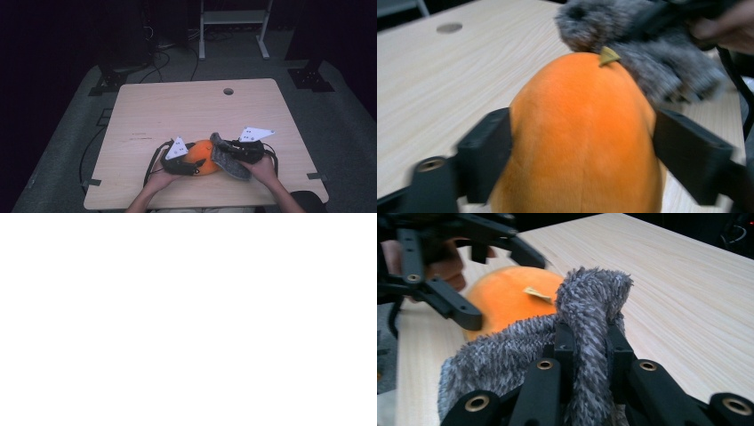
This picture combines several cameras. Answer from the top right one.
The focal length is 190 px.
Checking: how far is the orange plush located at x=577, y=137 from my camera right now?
0.081m
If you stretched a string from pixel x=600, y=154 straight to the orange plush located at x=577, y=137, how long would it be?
0.012m
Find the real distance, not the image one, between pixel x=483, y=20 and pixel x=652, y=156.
0.458m
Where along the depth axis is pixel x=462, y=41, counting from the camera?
0.357m
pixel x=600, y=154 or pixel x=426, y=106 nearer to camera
pixel x=600, y=154
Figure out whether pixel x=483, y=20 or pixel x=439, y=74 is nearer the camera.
pixel x=439, y=74
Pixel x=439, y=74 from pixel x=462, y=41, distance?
0.104m
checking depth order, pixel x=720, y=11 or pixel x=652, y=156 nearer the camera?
pixel x=652, y=156
